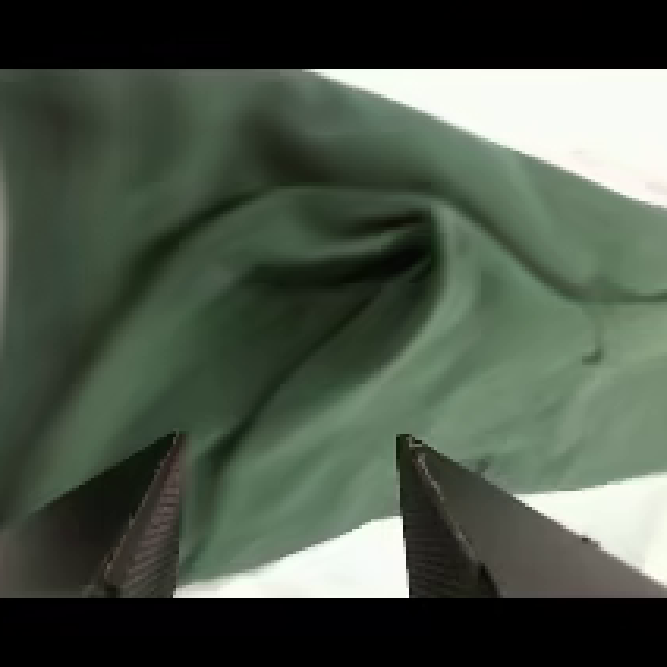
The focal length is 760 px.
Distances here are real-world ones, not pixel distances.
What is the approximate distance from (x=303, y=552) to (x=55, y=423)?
151 millimetres

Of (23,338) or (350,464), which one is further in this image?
(350,464)

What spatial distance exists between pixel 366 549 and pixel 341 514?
0.139 feet

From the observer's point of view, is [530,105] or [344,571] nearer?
[530,105]

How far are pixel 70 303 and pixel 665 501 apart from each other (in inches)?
20.06

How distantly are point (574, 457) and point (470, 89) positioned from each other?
10.42 inches

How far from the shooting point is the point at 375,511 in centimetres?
36.0

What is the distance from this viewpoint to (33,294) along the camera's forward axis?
8.50 inches

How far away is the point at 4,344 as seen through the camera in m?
0.22

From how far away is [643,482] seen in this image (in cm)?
54.3

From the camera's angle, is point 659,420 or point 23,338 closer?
point 23,338

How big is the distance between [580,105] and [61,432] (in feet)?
0.76

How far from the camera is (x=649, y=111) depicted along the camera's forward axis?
1.098ft

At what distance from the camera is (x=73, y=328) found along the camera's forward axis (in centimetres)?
23.0

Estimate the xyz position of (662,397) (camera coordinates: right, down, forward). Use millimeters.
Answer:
(205, 40, 479)

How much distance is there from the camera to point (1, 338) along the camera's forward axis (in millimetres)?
215

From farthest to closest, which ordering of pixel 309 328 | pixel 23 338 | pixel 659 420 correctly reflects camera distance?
1. pixel 659 420
2. pixel 309 328
3. pixel 23 338

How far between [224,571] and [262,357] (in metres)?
0.10

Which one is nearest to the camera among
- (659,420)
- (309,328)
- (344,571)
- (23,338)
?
(23,338)

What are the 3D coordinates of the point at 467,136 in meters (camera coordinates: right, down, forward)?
(0.048, -0.071, 0.276)

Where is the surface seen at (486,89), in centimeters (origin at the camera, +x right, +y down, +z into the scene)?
(5.4, -8.6, 27.1)

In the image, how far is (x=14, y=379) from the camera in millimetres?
225

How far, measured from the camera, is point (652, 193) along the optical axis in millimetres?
369
